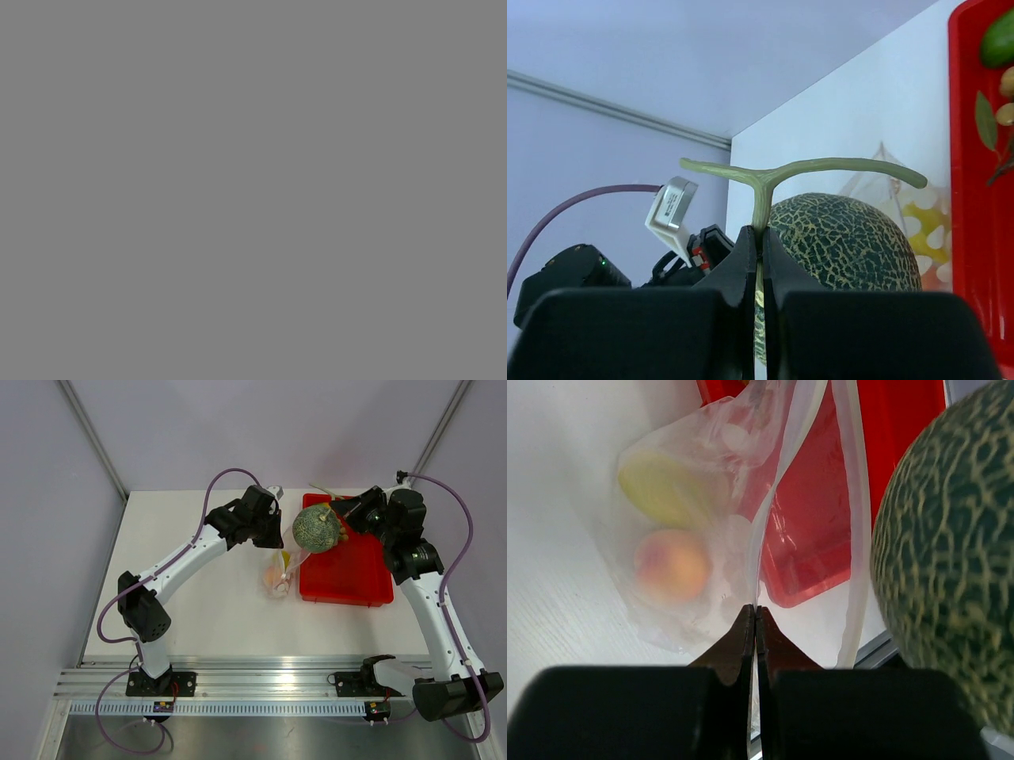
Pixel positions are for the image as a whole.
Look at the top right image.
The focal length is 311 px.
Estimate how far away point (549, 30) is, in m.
0.60
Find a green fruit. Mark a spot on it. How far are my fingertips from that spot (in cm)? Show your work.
Where the fingertips would meet: at (760, 233), depth ≈ 14.9 cm
Green fruit: at (998, 36), depth ≈ 38.1 cm
Forward = object depth − fingertip depth = 38.1 − 14.9 = 23.2 cm
Right of the fingertips ≈ 29.3 cm
Down from the fingertips ≈ -21.5 cm
Distance = √(forward² + right² + down²) = √(23.2² + 29.3² + (-21.5)²) = 43.1 cm
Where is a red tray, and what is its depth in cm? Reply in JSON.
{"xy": [971, 197], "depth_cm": 36.7}
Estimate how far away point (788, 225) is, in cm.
18.3
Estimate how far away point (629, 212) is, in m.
0.85
